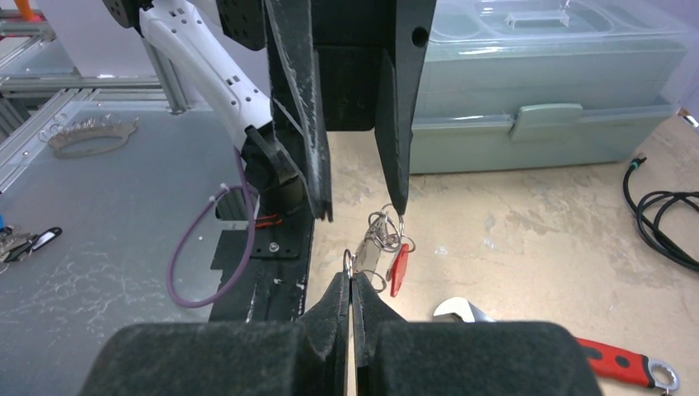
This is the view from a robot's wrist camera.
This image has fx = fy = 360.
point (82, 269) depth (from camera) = 47.4 centimeters.
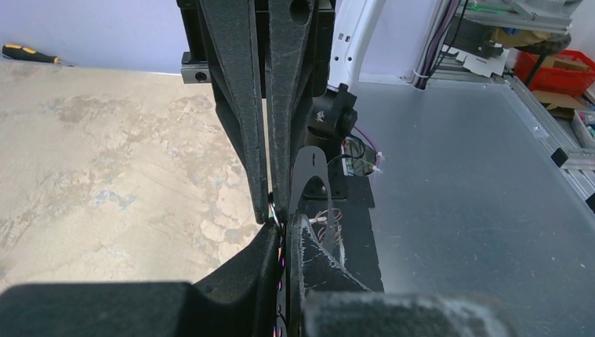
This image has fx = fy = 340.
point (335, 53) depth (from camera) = 46.3 centimeters.
